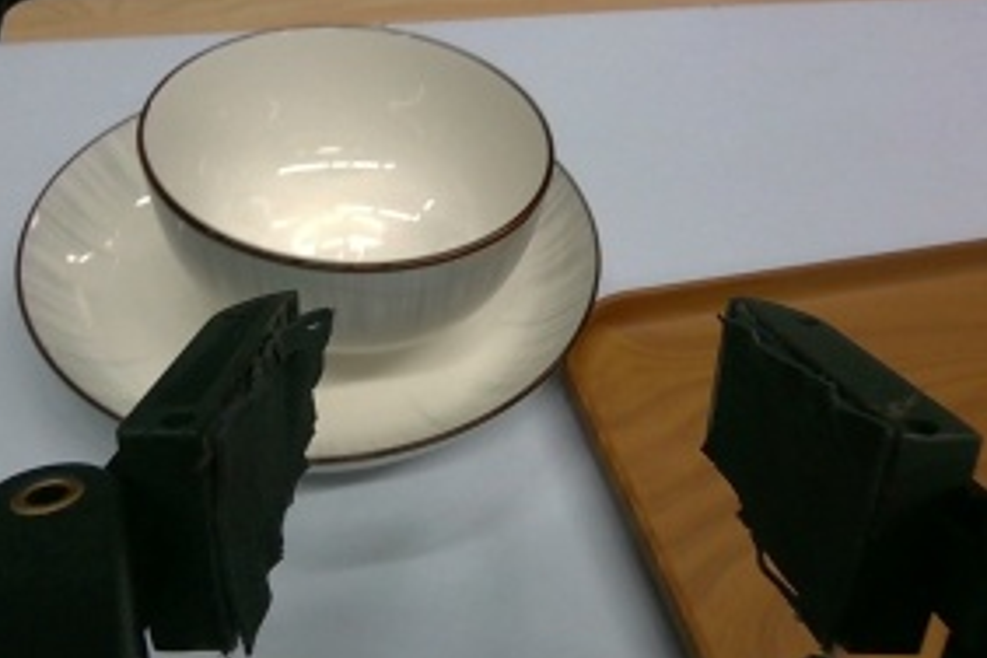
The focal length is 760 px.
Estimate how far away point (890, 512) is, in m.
0.073
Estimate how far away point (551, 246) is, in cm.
26.2
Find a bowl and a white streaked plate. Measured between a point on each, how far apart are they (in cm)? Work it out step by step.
Bowl: pixel (264, 141), depth: about 24.8 cm
White streaked plate: pixel (113, 302), depth: about 24.3 cm
Offset in the image plane: about 7.1 cm
Depth offset = 24.8 - 24.3 = 0.5 cm
Straight-line distance = sqrt(offset in the image plane^2 + depth offset^2) = sqrt(7.1^2 + 0.5^2) = 7.1 cm
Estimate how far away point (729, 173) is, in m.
0.334
